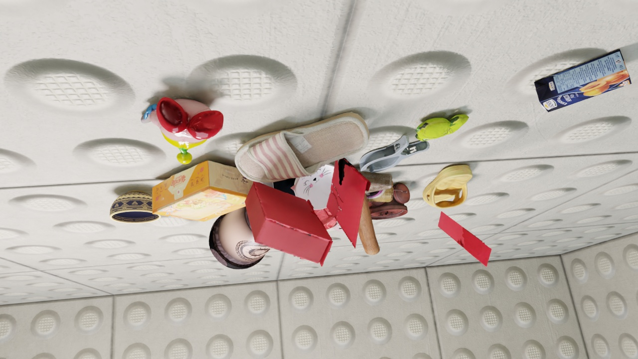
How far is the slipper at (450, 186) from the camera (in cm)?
123.9
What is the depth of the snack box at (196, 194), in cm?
100.4
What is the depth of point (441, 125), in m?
0.853
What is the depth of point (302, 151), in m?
0.816
